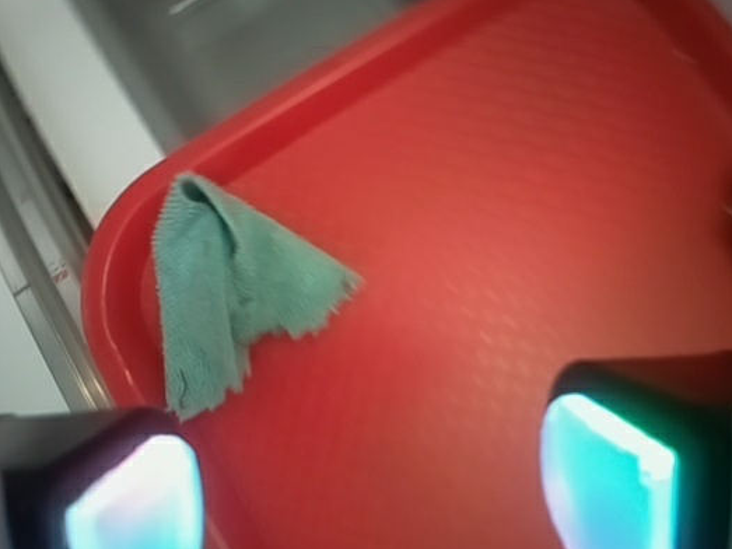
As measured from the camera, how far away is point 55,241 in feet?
0.612

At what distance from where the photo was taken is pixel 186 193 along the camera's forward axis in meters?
0.158

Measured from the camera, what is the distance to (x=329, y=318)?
0.180 m

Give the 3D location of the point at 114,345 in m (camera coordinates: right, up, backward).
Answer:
(-0.093, -0.026, -0.168)

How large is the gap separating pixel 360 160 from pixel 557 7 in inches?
4.48

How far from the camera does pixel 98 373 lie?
17.8 cm

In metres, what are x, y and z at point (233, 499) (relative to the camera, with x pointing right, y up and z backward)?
(-0.050, -0.084, -0.170)

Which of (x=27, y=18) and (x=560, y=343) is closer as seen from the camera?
(x=560, y=343)

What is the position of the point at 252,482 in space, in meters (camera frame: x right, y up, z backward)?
(-0.043, -0.079, -0.173)

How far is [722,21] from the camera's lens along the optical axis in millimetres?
182

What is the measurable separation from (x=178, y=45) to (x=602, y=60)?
188 mm

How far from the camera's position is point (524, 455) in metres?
0.171

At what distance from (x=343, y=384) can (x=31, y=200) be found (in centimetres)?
15.4

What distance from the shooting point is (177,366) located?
169 mm

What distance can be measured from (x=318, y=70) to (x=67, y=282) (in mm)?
133

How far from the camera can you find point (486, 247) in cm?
18.3

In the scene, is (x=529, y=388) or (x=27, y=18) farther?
(x=27, y=18)

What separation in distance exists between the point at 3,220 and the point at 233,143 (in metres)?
0.109

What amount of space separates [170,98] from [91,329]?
0.339ft

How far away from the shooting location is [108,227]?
172 mm
